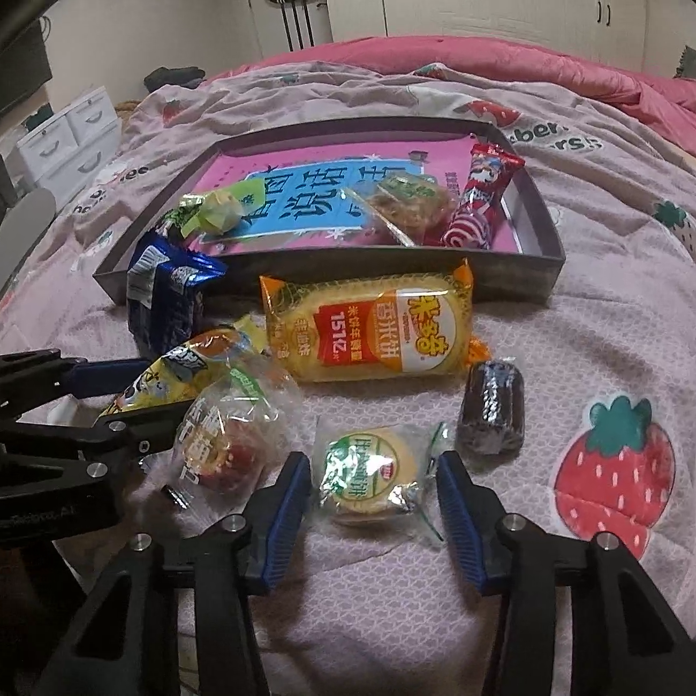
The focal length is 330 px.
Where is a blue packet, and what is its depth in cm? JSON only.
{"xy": [166, 276], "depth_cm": 13.1}
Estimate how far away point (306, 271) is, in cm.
15.3
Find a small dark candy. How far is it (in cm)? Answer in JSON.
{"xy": [490, 426], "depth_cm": 11.1}
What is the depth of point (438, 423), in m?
0.13
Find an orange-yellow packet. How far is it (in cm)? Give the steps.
Location: (392, 325)
Endpoints: (267, 331), (471, 316)
Apparent size = √((471 - 267)² + (331 - 316)²) = 205 px
True size ≈ 8.7 cm
Distance = focal length · true size / apparent size = 330 · 8.7 / 205 = 14.0 cm
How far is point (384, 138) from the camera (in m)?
0.27
